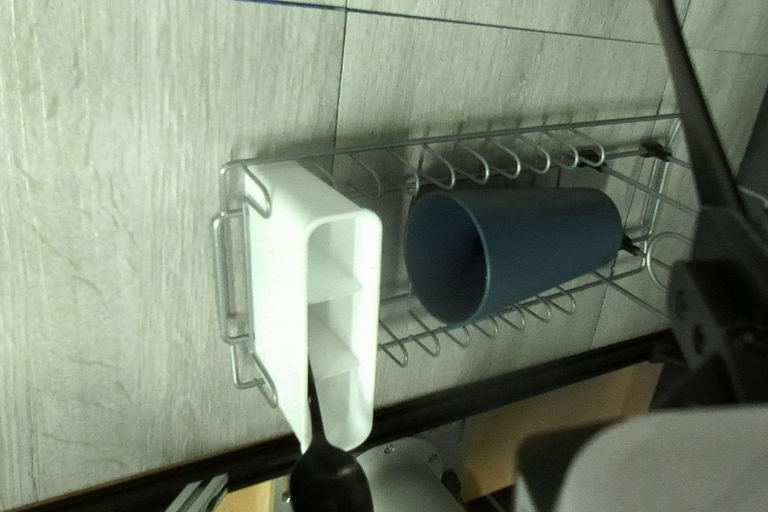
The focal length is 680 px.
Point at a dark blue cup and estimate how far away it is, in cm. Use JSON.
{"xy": [508, 250], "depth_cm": 42.4}
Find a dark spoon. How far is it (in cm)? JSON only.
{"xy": [331, 495], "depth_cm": 34.5}
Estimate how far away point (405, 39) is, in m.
0.424
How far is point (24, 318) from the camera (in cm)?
36.7
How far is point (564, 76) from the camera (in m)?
0.513
